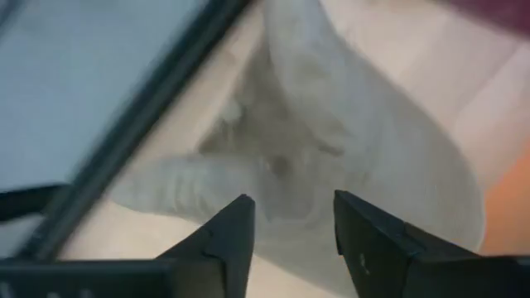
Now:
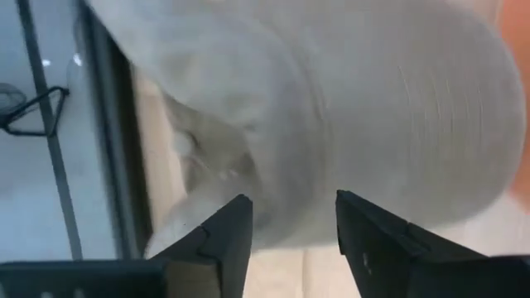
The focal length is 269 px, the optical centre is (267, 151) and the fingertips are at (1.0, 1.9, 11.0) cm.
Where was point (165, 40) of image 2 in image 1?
[310, 50]
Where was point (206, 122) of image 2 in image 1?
[268, 108]
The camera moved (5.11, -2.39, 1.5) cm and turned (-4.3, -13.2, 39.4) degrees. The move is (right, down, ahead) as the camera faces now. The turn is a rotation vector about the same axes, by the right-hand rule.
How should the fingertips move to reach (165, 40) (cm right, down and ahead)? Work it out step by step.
In image 1: (310, 50)
Lens distortion: small
With the camera's turn undone = (310, 50) rotated by (4.3, 13.2, -39.4) degrees = (286, -2)
Parallax in x = 286 - 165 = 121 px
Pixels from centre = 286 - 267 = 19 px
Depth = (focal length × move right - pixels from centre × move ahead) / parallax = (269 × 5.11 - 19 × 1.5) / 121 = (1374.59 - 28.5) / 121 = 1346.09 / 121 = 11.1 cm
Right of the camera = (x - centre x) × depth / focal length = (165 - 267) × 11.1 / 269 = -4.2 cm
Down from the camera = (y - centre y) × depth / focal length = (40 - 151) × 11.1 / 269 = -4.6 cm
From the fingertips = (right, down, depth) - fingertips = (-4.2, -4.6, 11.1) - (1.0, 1.9, 11.0) = (-5.2, -6.5, 0.1) cm
Between the fingers? no
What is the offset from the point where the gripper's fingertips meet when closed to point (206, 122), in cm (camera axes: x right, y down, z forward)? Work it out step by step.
In image 1: (268, 108)
Lens distortion: small
With the camera's turn undone = (268, 108) rotated by (4.3, 13.2, -39.4) degrees = (291, 76)
Parallax in x = 291 - 206 = 85 px
Pixels from centre = 291 - 267 = 24 px
Depth = (focal length × move right - pixels from centre × move ahead) / parallax = (269 × 5.11 - 24 × 1.5) / 85 = (1374.59 - 36) / 85 = 1338.59 / 85 = 15.7 cm
Right of the camera = (x - centre x) × depth / focal length = (206 - 267) × 15.7 / 269 = -3.6 cm
Down from the camera = (y - centre y) × depth / focal length = (122 - 151) × 15.7 / 269 = -1.7 cm
From the fingertips = (right, down, depth) - fingertips = (-3.6, -1.7, 15.7) - (1.0, 1.9, 11.0) = (-4.6, -3.6, 4.7) cm
Between the fingers? no
